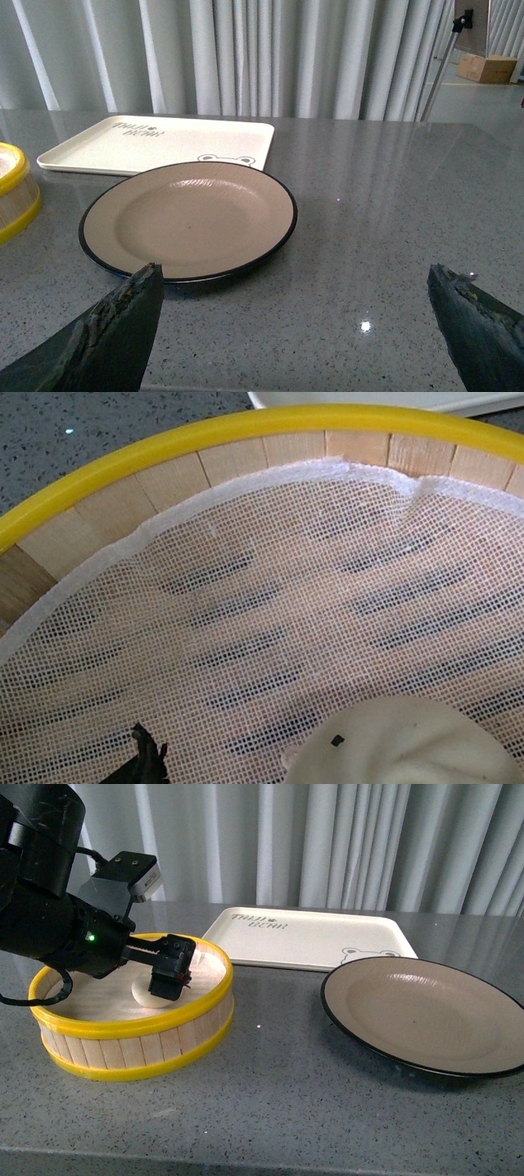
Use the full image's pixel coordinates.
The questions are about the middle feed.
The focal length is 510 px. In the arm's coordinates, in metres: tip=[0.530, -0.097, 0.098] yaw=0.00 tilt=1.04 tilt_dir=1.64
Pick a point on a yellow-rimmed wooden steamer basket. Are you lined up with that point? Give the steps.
Yellow-rimmed wooden steamer basket: pixel (84, 490)
Where the gripper would land if lowered vertically: (366, 766)
Offset right in the picture ~ -0.066 m
Offset up in the picture ~ 0.064 m
Picture right, in the arm's axes = (cos(yaw), sin(yaw)) = (cos(0.00), sin(0.00)) = (1.000, 0.000)
Picture up, in the arm's axes = (-sin(yaw), cos(yaw)) = (0.000, 1.000)
Move = offset right * picture right + offset up * picture up = -0.066 * (1.000, 0.000) + 0.064 * (0.000, 1.000) = (-0.066, 0.064) m
New position = tip + move = (0.530, -0.097) + (-0.066, 0.064) = (0.464, -0.033) m
Length of the move = sqrt((-0.066)**2 + 0.064**2) = 0.092 m
Lined up (within 0.02 m)? 0.092 >= 0.02, so no
